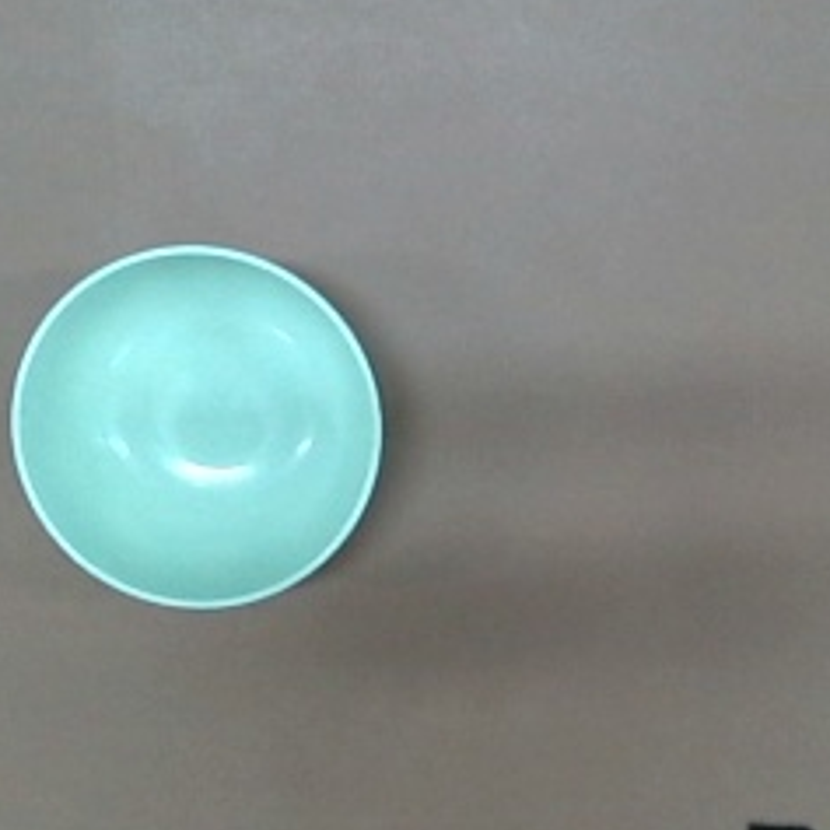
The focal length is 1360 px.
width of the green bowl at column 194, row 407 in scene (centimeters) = 14
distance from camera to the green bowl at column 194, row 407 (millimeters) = 535
